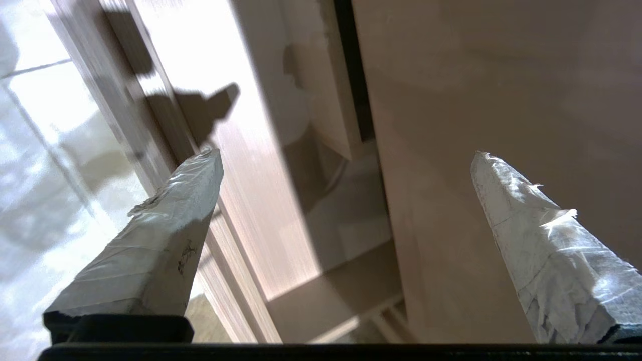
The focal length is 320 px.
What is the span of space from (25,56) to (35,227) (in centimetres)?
31.6

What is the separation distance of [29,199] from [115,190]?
141mm

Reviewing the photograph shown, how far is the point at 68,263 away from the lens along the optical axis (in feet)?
2.19

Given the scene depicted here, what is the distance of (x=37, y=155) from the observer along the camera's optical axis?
1.928 feet

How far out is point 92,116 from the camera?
595 millimetres

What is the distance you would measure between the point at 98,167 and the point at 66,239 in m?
0.17

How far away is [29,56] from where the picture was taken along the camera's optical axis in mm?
533

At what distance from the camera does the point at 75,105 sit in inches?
22.90

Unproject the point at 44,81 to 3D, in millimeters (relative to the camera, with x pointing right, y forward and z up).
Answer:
(-478, 552, 172)

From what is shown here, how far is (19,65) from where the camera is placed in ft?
1.75

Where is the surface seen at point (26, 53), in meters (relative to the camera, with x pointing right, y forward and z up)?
(-0.488, 0.531, 0.212)

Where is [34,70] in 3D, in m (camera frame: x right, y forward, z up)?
(-0.485, 0.542, 0.188)

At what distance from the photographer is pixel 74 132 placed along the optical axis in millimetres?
595

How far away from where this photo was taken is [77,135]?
598 mm

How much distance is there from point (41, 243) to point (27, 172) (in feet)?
0.49

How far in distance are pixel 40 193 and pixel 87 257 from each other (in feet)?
0.53

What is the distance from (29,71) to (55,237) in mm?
318

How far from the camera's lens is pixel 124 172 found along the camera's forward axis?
650mm
